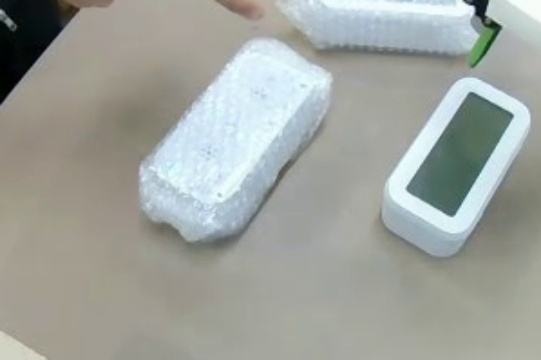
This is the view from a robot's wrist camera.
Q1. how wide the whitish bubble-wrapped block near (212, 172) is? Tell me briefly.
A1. I'd say 0.085 m.

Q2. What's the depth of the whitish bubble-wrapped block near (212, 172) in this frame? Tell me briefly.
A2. Estimated at 0.471 m.

